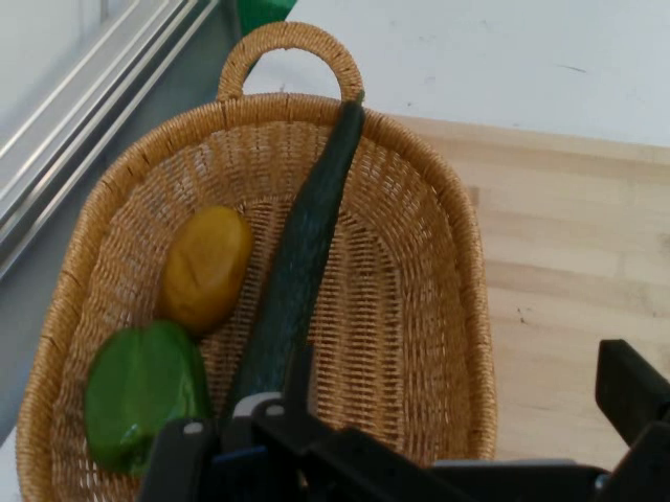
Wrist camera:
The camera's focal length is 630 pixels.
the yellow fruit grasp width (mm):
51
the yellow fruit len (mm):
87
